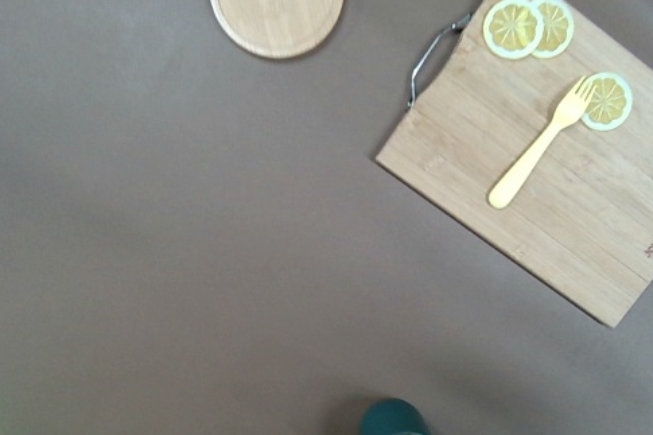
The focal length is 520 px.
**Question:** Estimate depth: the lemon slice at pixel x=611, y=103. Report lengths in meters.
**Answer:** 0.543

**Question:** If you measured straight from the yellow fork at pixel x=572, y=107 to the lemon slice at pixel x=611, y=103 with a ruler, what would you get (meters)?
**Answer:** 0.046

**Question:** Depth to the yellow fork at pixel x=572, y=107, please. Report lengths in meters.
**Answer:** 0.537

